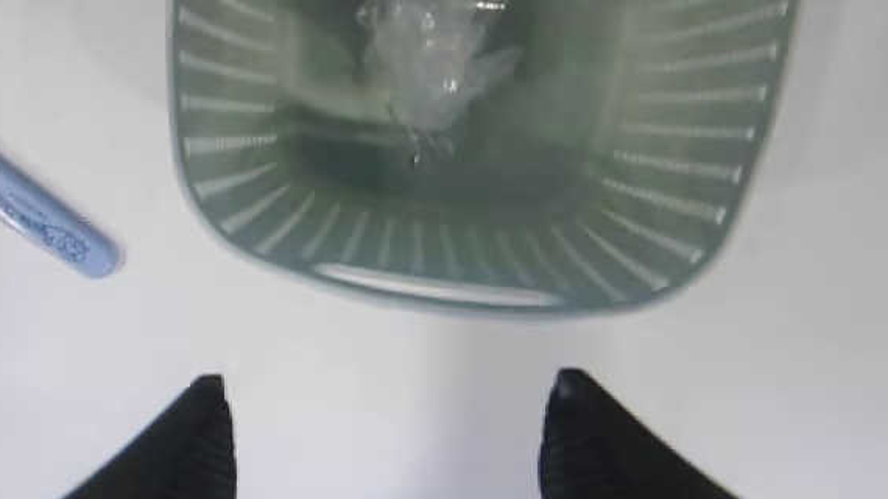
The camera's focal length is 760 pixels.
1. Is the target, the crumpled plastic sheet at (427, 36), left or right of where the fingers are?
right
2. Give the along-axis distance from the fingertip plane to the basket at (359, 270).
0.097 m
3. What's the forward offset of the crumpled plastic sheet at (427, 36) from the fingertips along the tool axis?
0.184 m
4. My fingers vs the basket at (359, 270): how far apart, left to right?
left: 0.006 m
